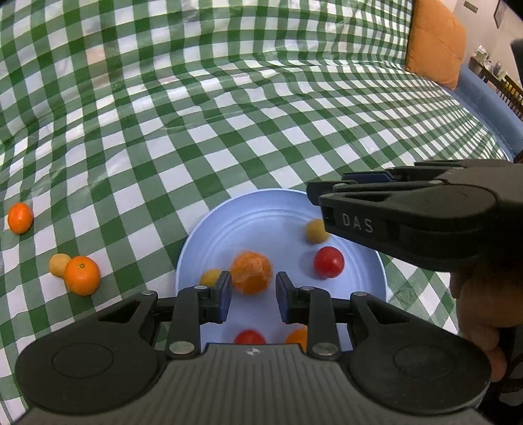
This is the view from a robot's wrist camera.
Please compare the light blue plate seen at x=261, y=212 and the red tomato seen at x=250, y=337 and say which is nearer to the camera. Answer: The red tomato
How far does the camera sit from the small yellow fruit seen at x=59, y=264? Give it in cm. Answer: About 18.4 cm
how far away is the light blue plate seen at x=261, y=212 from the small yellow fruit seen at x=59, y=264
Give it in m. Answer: About 0.224 m
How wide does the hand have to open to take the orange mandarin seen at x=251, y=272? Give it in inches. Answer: About 1.4 in
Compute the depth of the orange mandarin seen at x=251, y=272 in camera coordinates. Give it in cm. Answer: About 20.0 cm
